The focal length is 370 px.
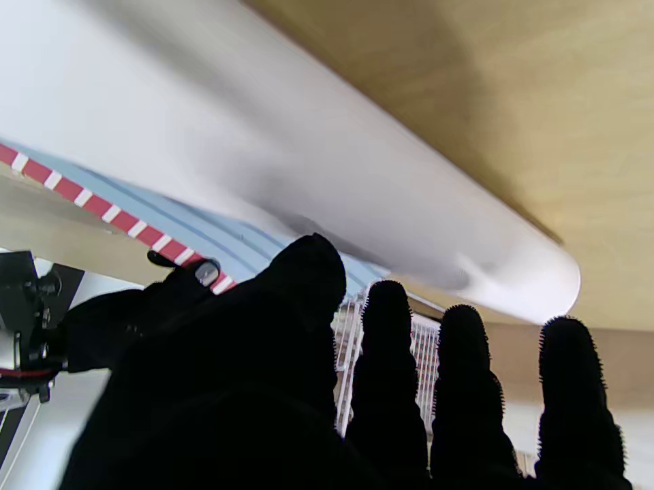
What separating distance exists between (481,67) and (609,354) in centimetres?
48.4

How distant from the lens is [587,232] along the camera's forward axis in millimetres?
198

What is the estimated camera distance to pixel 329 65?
13.0 centimetres

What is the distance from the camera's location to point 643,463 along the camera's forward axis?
381mm

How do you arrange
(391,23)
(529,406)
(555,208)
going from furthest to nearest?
(529,406) → (555,208) → (391,23)

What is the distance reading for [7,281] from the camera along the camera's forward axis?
273mm

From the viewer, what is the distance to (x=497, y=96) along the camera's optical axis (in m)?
0.124

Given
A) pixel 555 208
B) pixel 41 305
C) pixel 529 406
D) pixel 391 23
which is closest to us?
pixel 391 23

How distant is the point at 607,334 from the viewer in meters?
0.441

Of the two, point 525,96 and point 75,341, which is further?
point 75,341

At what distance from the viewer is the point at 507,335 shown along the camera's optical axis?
20.45 inches

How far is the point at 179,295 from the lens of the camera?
1.027 feet

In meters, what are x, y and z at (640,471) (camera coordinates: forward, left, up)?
(0.380, -0.348, -0.254)

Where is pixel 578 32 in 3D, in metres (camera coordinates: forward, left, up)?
(0.096, -0.069, 0.058)

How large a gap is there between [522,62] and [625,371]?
0.483m

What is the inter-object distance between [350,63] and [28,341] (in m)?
0.312

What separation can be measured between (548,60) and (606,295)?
0.874 ft

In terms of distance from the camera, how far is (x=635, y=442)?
15.38 inches

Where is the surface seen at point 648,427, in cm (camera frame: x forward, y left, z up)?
(38.8, -36.5, -20.8)

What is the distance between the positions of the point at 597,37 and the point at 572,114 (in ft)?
0.104

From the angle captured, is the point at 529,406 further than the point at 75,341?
Yes

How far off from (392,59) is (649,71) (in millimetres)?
76

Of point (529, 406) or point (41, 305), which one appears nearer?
point (41, 305)
